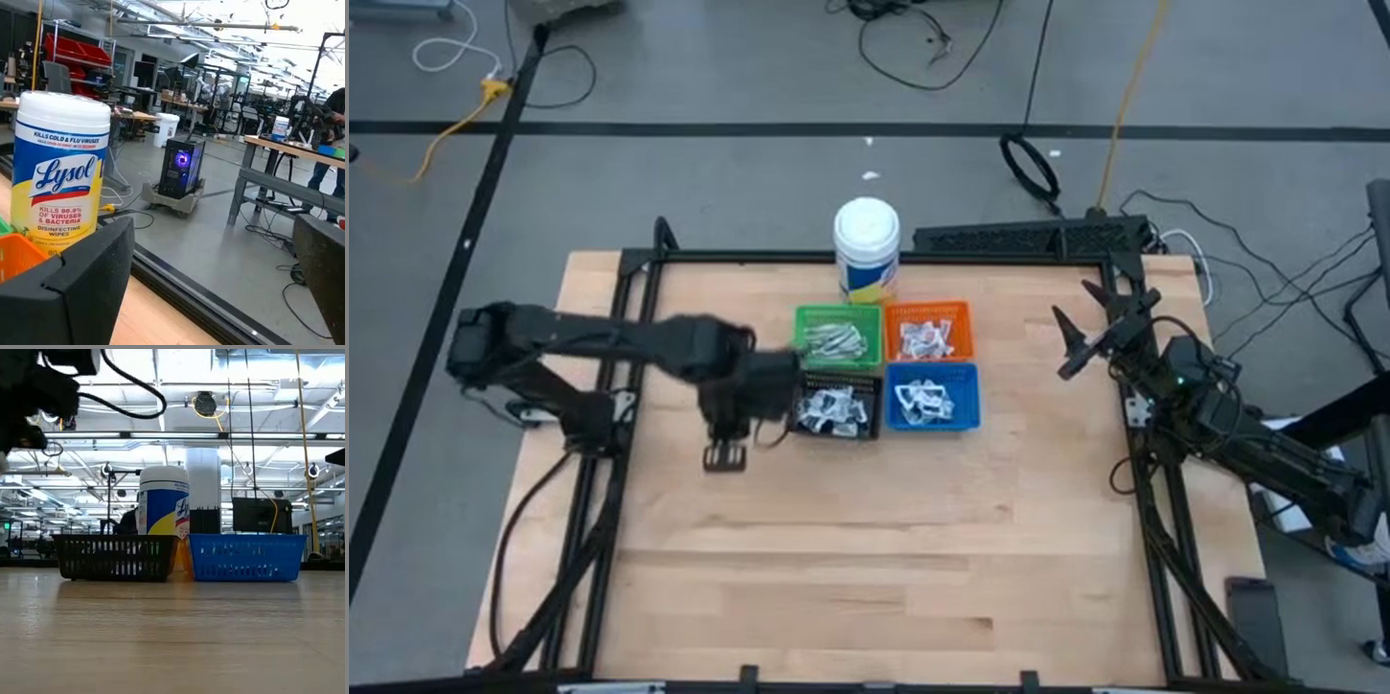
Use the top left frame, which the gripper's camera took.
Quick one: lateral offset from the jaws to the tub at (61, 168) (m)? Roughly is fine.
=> Left by 0.14 meters.
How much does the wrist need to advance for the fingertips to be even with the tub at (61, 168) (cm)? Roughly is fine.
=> Approximately 22 centimeters.
